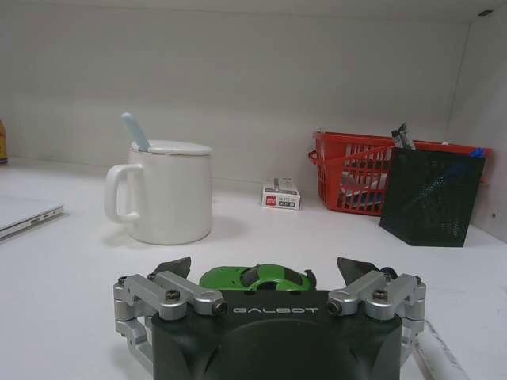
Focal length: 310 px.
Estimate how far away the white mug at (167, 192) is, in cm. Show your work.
Real size ≈ 10.3 cm
Endpoints: (104, 192), (211, 192)
Apparent size = 211 − 104 = 107 px
Depth = focal length × real size ÷ apparent size = 310 × 10.3 ÷ 107 = 29.8 cm
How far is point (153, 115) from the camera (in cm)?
65.0
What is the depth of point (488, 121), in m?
0.463
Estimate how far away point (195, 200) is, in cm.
30.8
